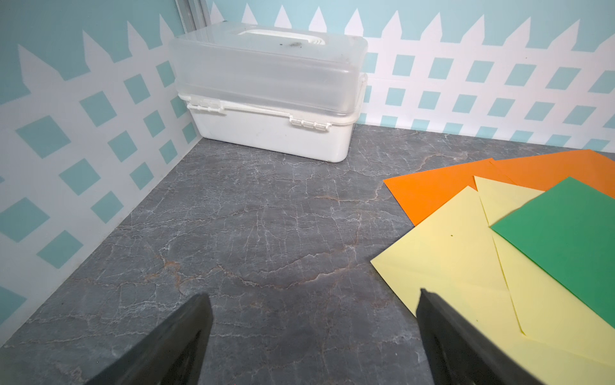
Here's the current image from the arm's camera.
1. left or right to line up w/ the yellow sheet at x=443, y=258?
Looks like right.
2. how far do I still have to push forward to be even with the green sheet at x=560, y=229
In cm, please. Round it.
About 14 centimetres.
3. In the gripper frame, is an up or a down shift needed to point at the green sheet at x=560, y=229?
Shift down.
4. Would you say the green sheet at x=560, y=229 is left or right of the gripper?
I'd say right.
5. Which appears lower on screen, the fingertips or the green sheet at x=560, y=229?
The fingertips are lower in the picture.
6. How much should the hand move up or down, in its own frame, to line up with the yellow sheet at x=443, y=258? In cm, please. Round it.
Move the gripper 7 centimetres down.
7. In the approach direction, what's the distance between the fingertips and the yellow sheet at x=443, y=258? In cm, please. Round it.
About 10 centimetres along the axis.
